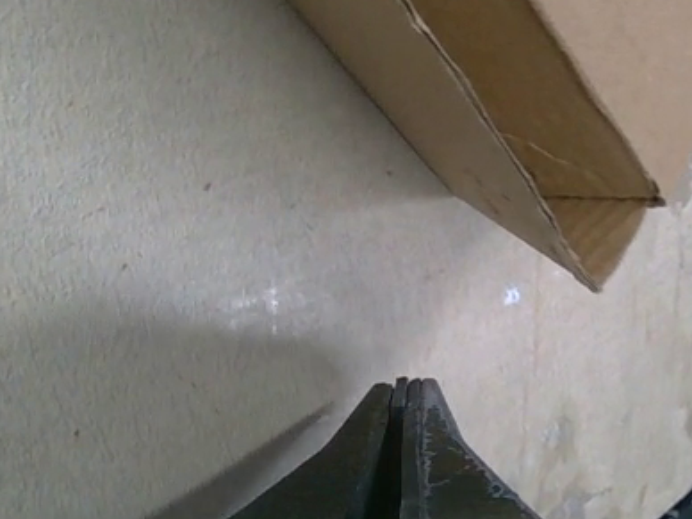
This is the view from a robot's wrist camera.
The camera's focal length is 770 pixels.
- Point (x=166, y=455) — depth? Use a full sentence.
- The distance between the lens and point (x=166, y=455) is 13.9 centimeters.
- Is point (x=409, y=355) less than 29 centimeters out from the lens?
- Yes.
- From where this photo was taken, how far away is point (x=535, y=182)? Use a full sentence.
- The depth of point (x=535, y=182) is 13.8 centimeters.
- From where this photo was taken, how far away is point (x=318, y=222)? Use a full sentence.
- The scene depth at point (x=318, y=222) is 15.1 centimeters.
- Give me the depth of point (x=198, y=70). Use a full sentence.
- Seen from the camera, point (x=198, y=70) lies at a depth of 13.5 centimeters.
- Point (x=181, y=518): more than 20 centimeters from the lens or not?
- No.
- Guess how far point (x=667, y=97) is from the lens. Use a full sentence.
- From the viewpoint of this photo, point (x=667, y=97) is 12.5 centimeters away.
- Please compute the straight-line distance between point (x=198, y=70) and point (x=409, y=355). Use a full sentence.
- Point (x=409, y=355) lies at a distance from point (x=198, y=70) of about 7.4 centimeters.
